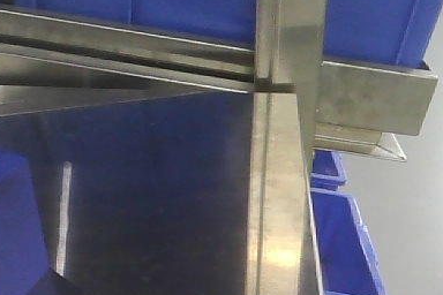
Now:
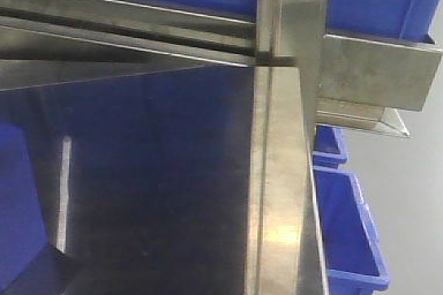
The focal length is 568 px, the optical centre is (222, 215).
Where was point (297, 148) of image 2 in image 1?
[295, 173]
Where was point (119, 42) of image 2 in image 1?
[120, 69]
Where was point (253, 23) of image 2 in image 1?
[252, 50]
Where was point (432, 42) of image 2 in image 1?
[427, 68]
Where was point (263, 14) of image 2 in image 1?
[262, 41]
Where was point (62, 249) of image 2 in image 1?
[63, 274]
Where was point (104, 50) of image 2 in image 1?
[106, 76]
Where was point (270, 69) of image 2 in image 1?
[269, 95]
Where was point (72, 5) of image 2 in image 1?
[74, 33]
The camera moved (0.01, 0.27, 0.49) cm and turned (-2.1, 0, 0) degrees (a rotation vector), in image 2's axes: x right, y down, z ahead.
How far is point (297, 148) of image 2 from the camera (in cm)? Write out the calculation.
Match in image 1: (295, 173)
Lens distortion: small
With the camera's turn undone = (295, 173) rotated by (2.1, 0, 0) degrees = (295, 152)
Disparity in y = 152 − 148 = 4 px, too small to triangulate
Estimated depth ≈ 41.5 cm
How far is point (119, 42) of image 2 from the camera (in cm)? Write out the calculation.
Match in image 1: (120, 69)
Lens distortion: small
With the camera's turn undone = (120, 69) rotated by (2.1, 0, 0) degrees = (119, 47)
Disparity in y = 47 − 42 = 5 px, too small to triangulate
Estimated depth ≈ 56.8 cm
